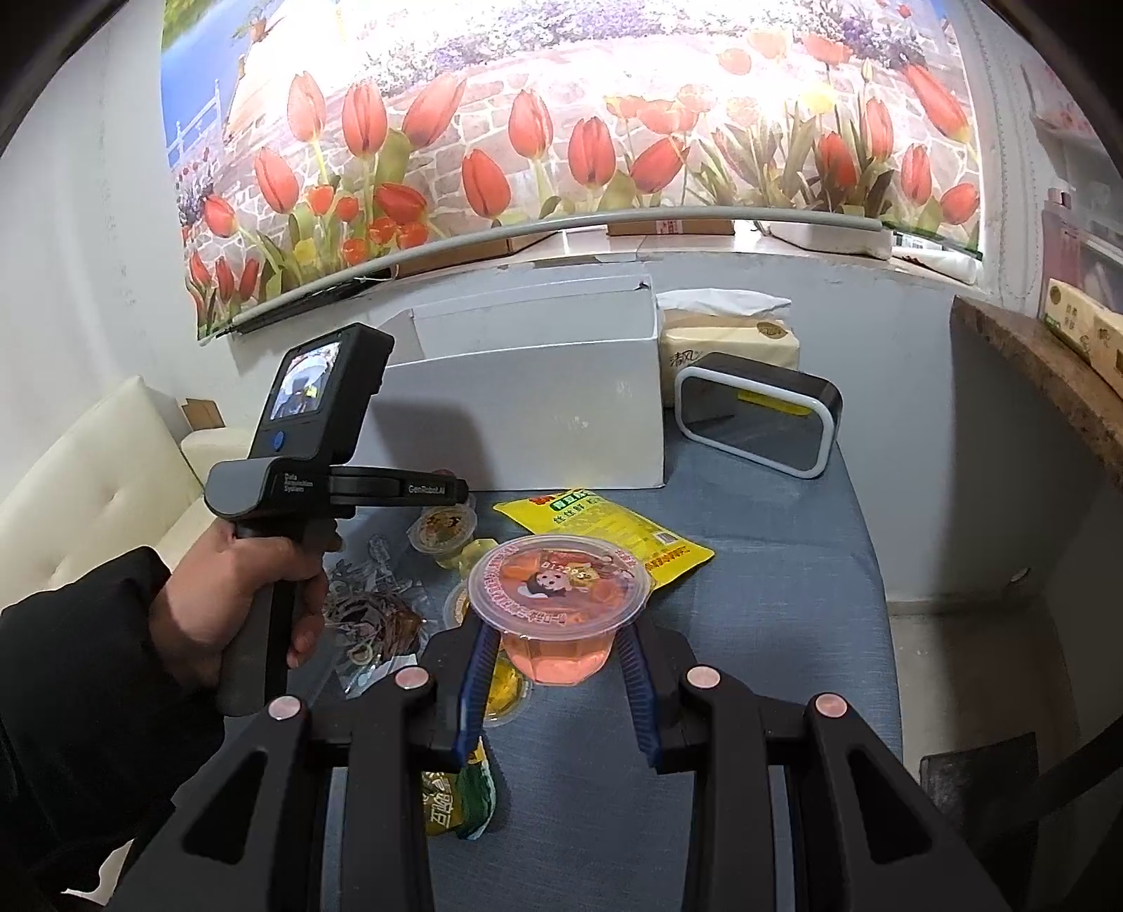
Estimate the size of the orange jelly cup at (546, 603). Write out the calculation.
Physical size ≈ 4.3 cm
Opposite edges: (509, 658), (591, 538)
Size in pixels = √((591 - 509)² + (658 - 538)²) = 145 px
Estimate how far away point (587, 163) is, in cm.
42.6
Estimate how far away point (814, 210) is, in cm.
39.7
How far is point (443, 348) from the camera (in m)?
0.496
